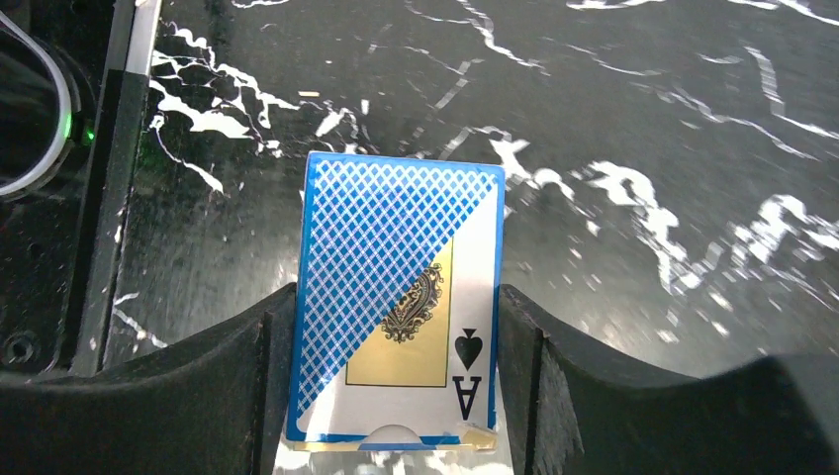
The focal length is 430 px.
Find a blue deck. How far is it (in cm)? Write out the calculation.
Position in the image: (396, 287)
Opposite edges: (389, 449), (411, 159)
Size in pixels = √((411 − 389)² + (449 − 159)²) = 291 px
Real size ≈ 9.0 cm
Distance = focal length × real size ÷ size in pixels = 430 × 9.0 ÷ 291 = 13.3 cm
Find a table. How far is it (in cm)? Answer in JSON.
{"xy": [643, 119], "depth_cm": 18.4}
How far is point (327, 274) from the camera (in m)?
0.132
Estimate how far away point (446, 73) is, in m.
0.182
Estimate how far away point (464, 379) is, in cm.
13.5
